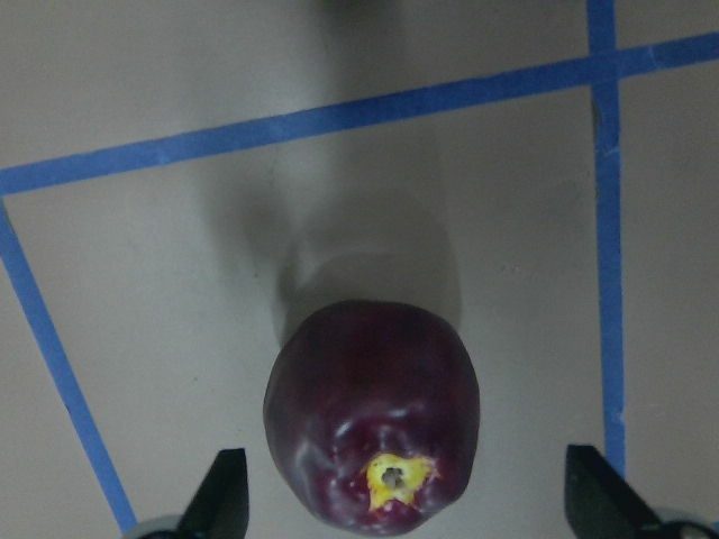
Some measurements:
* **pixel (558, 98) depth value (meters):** 0.195
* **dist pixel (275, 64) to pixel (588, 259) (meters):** 0.146
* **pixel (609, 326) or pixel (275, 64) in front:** pixel (275, 64)
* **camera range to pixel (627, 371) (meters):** 0.234
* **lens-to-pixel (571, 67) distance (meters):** 0.191
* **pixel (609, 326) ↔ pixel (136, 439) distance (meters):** 0.217
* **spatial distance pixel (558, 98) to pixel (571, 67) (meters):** 0.011
